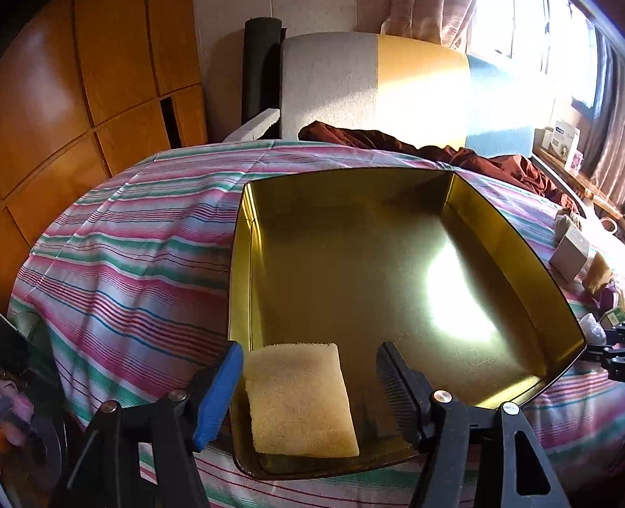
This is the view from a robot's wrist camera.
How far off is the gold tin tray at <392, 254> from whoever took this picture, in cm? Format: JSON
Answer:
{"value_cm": 25.3}
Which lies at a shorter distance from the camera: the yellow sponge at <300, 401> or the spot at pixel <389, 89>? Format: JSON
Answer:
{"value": "yellow sponge at <300, 401>"}
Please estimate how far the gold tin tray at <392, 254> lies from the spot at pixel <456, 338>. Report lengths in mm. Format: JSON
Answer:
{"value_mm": 108}
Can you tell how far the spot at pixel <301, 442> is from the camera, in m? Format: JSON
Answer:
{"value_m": 0.101}
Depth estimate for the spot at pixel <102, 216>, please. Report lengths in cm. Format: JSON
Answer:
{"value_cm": 36.1}
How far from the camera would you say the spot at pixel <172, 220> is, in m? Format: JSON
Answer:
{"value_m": 0.320}
